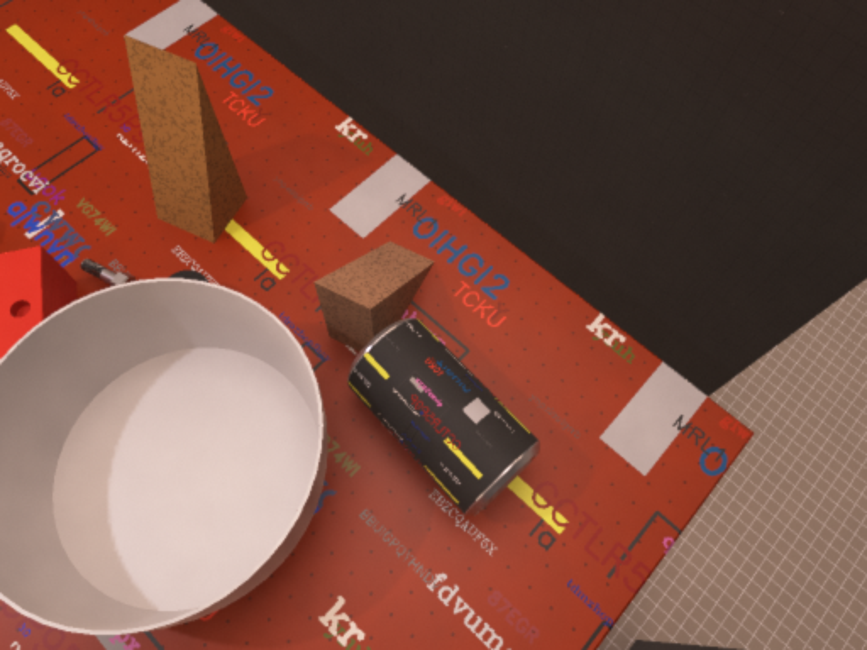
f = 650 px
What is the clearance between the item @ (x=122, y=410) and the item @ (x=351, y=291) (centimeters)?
3.2
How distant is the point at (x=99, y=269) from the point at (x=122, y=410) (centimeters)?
11.2
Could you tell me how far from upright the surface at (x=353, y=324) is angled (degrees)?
0
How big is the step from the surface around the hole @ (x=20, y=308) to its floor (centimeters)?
0.8
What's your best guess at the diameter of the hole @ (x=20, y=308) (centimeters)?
1.3
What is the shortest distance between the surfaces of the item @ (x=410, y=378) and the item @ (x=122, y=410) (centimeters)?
2.1
